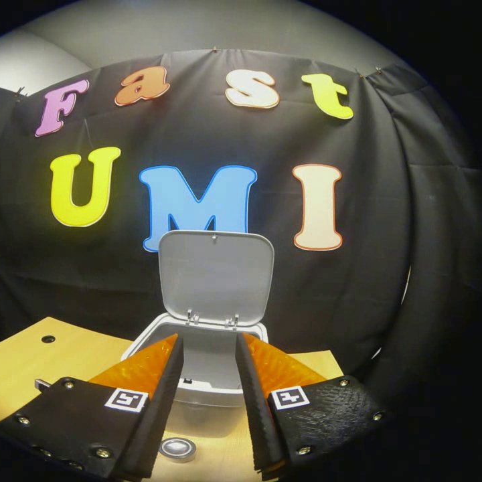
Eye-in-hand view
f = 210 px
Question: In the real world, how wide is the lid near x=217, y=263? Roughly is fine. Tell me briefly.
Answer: Approximately 20 cm.

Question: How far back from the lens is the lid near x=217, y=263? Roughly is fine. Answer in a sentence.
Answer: The depth is 36 cm.

